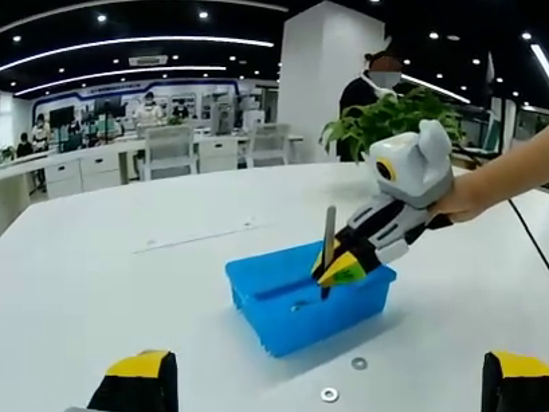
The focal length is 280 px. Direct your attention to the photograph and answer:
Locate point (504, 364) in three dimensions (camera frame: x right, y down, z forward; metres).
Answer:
(0.080, 0.057, 0.065)

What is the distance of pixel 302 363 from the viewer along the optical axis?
23.8cm

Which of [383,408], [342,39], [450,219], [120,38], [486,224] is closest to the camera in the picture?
[383,408]

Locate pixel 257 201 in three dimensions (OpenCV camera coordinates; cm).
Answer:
(-4.6, -1.1, 73.8)

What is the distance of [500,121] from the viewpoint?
4.816 ft

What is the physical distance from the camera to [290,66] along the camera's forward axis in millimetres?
3618

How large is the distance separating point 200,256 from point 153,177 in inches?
87.06

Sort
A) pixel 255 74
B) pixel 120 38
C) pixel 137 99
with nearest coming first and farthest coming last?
pixel 120 38, pixel 137 99, pixel 255 74

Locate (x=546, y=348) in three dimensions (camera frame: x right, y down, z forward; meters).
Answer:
(0.314, 0.167, 0.183)

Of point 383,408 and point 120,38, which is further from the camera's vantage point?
point 120,38

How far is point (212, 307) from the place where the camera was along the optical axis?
32.5 centimetres

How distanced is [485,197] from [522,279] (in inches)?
10.02

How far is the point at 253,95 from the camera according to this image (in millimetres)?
5686

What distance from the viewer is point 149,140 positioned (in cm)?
227.5

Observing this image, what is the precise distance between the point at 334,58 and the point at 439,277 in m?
3.415

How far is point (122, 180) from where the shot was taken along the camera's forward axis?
252.2 cm

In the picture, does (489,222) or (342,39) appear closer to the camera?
(489,222)

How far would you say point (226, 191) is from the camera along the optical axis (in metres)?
0.845

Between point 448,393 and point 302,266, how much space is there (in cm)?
24.2

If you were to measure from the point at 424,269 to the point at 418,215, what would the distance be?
0.198 metres

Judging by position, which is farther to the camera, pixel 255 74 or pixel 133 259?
pixel 255 74

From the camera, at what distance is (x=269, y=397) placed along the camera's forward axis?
20.0 centimetres

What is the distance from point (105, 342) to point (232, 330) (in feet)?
0.503
